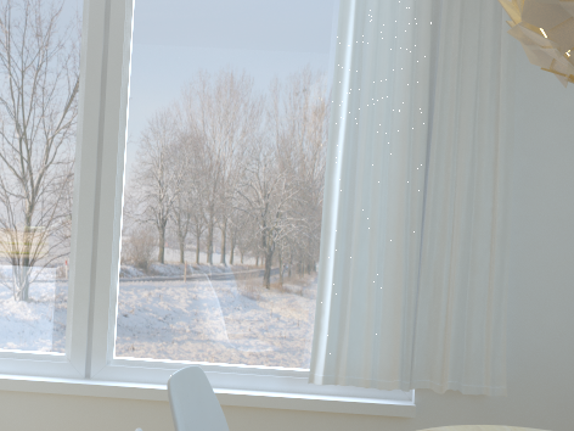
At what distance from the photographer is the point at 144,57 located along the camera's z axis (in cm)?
451

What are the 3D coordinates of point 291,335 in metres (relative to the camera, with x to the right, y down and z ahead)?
(0.02, 0.51, 4.58)

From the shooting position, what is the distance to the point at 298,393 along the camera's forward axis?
14.9 ft

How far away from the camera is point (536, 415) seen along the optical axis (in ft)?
15.0

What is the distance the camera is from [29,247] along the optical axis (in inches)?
177

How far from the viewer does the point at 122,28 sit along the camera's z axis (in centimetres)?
446

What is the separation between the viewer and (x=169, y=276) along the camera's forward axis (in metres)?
4.54

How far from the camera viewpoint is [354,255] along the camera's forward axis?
439cm

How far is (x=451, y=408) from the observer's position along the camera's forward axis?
4.54 meters

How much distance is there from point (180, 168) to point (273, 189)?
0.40 metres

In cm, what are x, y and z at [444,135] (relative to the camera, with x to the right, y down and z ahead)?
(63, -32, 444)

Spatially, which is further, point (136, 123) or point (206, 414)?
point (136, 123)

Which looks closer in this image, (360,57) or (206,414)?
(206,414)

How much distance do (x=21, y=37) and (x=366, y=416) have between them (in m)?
2.15

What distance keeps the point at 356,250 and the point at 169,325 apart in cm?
85

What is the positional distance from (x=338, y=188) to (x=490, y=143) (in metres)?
0.63

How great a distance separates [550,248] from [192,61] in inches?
65.3

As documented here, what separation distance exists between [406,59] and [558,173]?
78cm

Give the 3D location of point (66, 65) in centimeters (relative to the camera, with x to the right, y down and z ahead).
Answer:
(-93, -64, 449)

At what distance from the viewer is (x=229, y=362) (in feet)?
15.0
